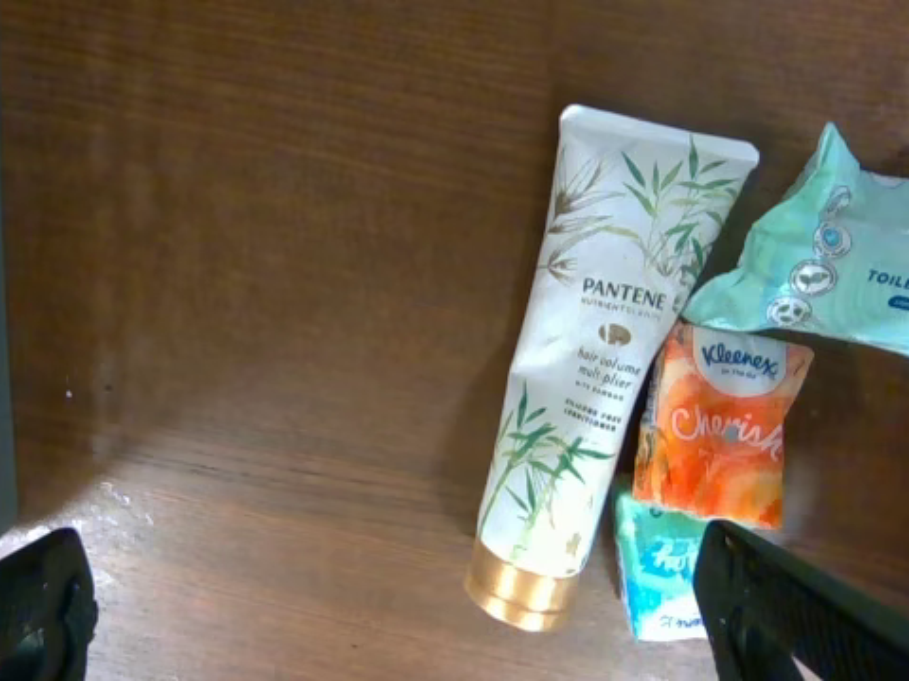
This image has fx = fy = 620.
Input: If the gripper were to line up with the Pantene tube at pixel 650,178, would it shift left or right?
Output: Right
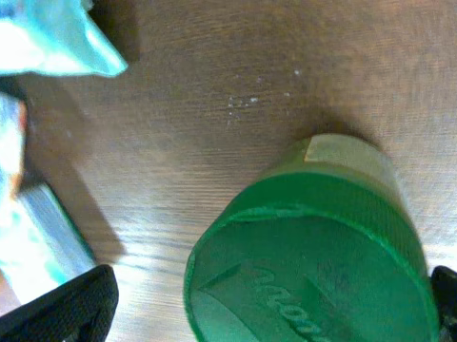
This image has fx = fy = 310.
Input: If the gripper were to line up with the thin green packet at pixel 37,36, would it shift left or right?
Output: Left
